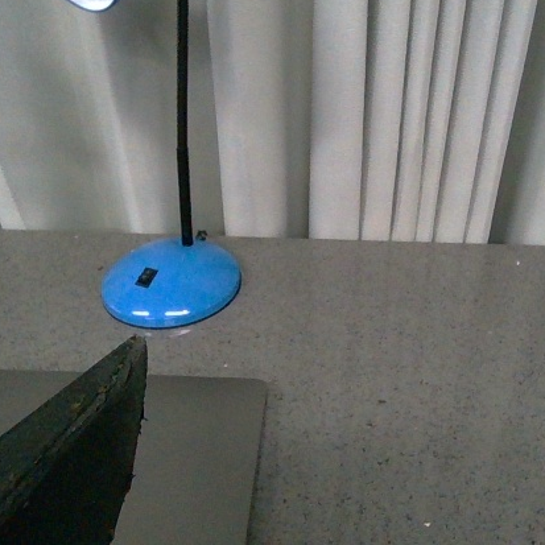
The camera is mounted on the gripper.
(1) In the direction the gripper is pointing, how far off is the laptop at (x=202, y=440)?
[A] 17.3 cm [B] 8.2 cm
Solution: [A]
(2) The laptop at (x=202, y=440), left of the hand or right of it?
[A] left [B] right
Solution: [A]
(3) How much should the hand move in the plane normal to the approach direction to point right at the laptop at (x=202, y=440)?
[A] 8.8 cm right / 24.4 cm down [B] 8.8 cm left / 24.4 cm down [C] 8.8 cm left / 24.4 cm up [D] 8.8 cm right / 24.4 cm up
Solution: [B]
